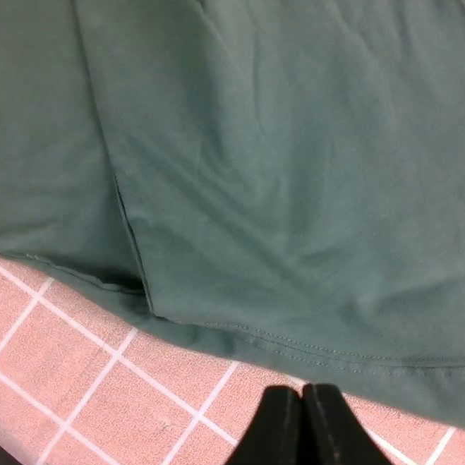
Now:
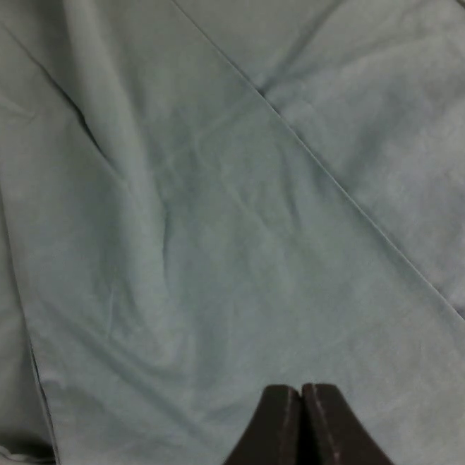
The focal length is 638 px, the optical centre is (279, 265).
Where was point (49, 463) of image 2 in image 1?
[140, 295]
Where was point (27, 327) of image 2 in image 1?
[111, 161]
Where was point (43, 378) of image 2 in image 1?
[130, 215]
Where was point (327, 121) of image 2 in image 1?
out of view
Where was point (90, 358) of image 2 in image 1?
[177, 195]
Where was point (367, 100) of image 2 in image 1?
out of view
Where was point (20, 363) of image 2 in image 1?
[106, 199]
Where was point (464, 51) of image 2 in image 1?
out of view
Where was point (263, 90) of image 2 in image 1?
out of view
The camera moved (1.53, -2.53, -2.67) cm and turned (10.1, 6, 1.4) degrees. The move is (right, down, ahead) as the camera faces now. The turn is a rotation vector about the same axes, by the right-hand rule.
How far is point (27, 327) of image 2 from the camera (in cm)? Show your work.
Same point in image 1: (111, 161)
Lens distortion: small
Corrected for the turn = (111, 161) rotated by (-10.1, -6, -1.4) degrees = (39, 278)
Parallax in y = 278 − 327 = -49 px
Pixels from centre = 278 − 265 = 13 px
Depth = (focal length × move down − pixels from centre × move ahead) ÷ parallax = (638 × (-2.53) − 13 × (-2.67)) ÷ (-49) = (-1614.14 − (-34.71)) ÷ (-49) = -1579.43 ÷ (-49) = 32.2 cm
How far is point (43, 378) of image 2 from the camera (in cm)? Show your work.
Same point in image 1: (130, 215)
Lens distortion: small
Corrected for the turn = (130, 215) rotated by (-10.1, -6, -1.4) degrees = (57, 333)
Parallax in y = 333 − 378 = -45 px
Pixels from centre = 333 − 265 = 68 px
Depth = (focal length × move down − pixels from centre × move ahead) ÷ parallax = (638 × (-2.53) − 68 × (-2.67)) ÷ (-45) = (-1614.14 − (-181.56)) ÷ (-45) = -1432.58 ÷ (-45) = 31.8 cm
